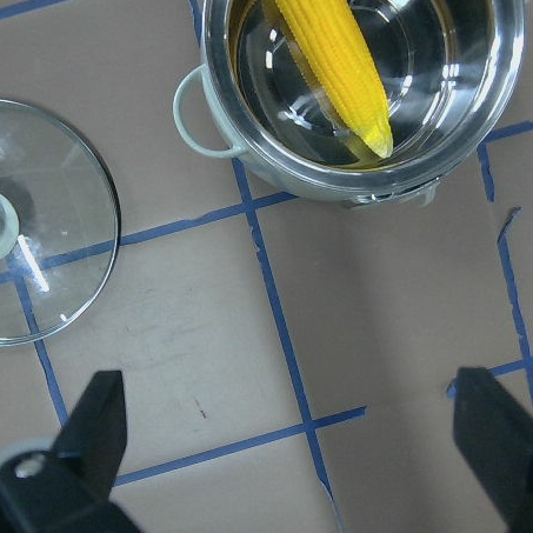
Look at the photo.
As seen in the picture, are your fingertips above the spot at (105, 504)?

Yes.

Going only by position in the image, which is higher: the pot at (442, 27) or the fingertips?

The pot at (442, 27).

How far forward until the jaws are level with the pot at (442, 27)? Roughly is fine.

Approximately 360 millimeters.

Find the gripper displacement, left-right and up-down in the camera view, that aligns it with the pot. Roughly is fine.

Right: 147 millimeters / up: 160 millimeters.

